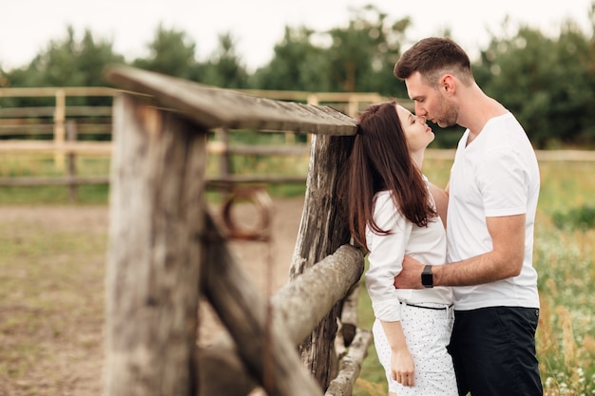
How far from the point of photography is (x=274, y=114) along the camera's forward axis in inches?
61.8

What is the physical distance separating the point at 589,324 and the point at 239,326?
3.83 meters

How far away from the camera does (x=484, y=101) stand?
247cm

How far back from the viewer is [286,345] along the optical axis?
1.38 m

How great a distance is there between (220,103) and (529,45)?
76.8 ft

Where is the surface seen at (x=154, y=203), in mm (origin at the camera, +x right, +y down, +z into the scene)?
(-258, 10, 1221)

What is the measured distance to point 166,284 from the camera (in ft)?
4.08

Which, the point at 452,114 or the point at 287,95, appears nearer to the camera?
the point at 452,114

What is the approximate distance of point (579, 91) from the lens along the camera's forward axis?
22.2 m

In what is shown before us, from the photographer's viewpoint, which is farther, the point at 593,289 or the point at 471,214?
the point at 593,289

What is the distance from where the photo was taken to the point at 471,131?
2508mm

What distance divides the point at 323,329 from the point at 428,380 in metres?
0.62

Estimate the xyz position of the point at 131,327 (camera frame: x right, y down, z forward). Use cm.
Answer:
(-30, 24, 124)

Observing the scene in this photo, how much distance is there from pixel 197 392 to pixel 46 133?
1896 centimetres

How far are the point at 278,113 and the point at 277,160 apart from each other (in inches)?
502

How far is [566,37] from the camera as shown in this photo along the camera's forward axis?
77.0ft

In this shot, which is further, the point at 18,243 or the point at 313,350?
the point at 18,243

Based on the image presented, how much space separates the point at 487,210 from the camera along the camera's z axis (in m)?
2.25

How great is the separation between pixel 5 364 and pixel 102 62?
58.5ft

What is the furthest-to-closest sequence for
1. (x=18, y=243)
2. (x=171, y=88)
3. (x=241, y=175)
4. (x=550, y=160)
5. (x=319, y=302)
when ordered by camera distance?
(x=550, y=160)
(x=241, y=175)
(x=18, y=243)
(x=319, y=302)
(x=171, y=88)

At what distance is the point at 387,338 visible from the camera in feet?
7.57

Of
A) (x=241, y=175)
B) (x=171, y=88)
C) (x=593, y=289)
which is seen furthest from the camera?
(x=241, y=175)

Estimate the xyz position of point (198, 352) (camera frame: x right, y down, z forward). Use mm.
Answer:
(-198, 309, 1350)
